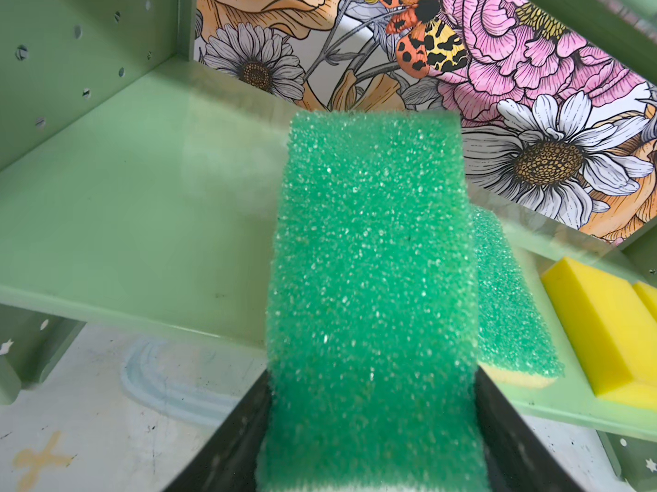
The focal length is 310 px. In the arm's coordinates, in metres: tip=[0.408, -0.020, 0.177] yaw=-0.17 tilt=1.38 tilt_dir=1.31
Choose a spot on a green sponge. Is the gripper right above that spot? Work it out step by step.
Green sponge: at (372, 252)
Going straight down, the gripper lands at: (371, 388)
Gap right in the picture ~ -0.014 m
Gap up in the picture ~ 0.021 m
Picture right, in the arm's axes = (cos(yaw), sin(yaw)) = (cos(-0.17), sin(-0.17)) = (0.986, -0.169)
Picture up, in the arm's axes = (-sin(yaw), cos(yaw)) = (0.169, 0.986)
Move = gap right * picture right + gap up * picture up = -0.014 * (0.986, -0.169) + 0.021 * (0.169, 0.986) = (-0.010, 0.023) m
Goal = tip + move = (0.408, -0.020) + (-0.010, 0.023) = (0.398, 0.003) m
Distance to move = sqrt((-0.010)**2 + 0.023**2) = 0.025 m
Lined up (within 0.02 m)? 0.025 >= 0.02, so no
